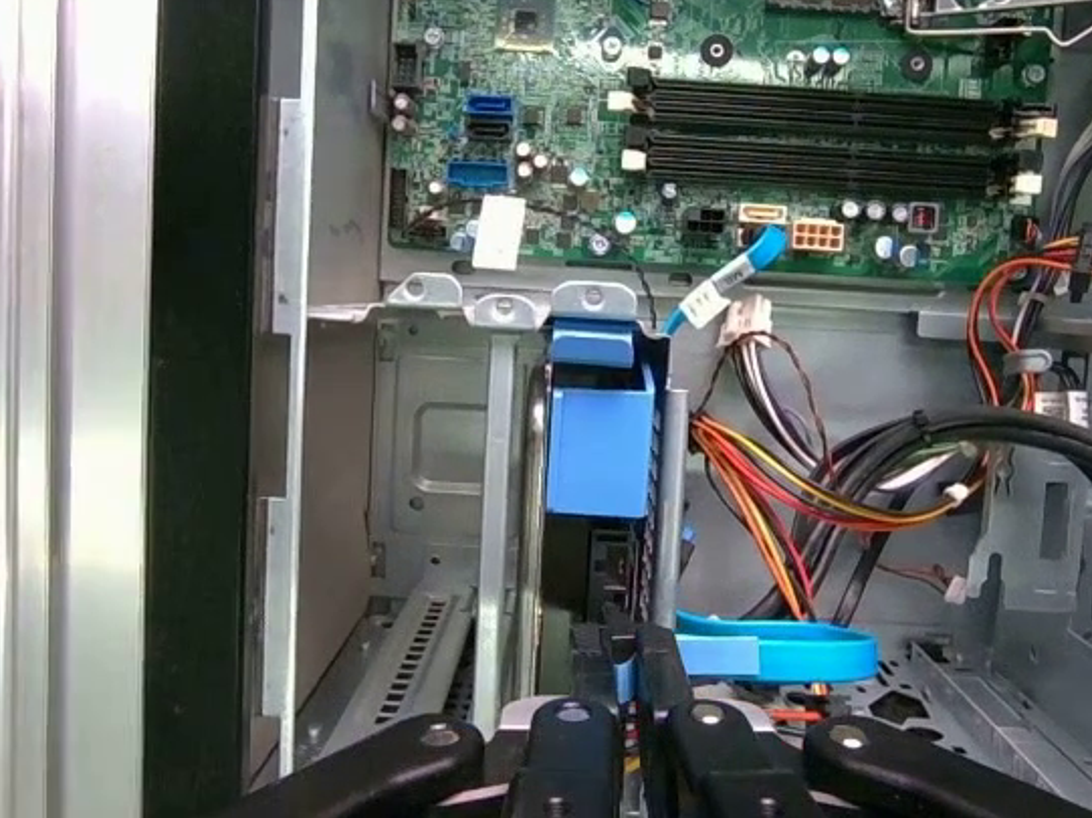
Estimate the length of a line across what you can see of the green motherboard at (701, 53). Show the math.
True size: about 24.4 cm
Endpoints: (395, 39), (1048, 70)
Size in the image = sqrt((1048 - 395)^2 + (70 - 39)^2) = 654 px
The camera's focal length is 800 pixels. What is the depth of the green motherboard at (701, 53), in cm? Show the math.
Distance from the camera = focal length * true size / size in the image = 800 * 24.4 / 654 = 29.8 cm
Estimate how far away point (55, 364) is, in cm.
32.2
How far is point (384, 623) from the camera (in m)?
0.299
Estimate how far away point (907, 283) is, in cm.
30.8
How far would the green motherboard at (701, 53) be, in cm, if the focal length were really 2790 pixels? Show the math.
Distance from the camera = focal length * true size / size in the image = 2790 * 24.4 / 654 = 104.1 cm
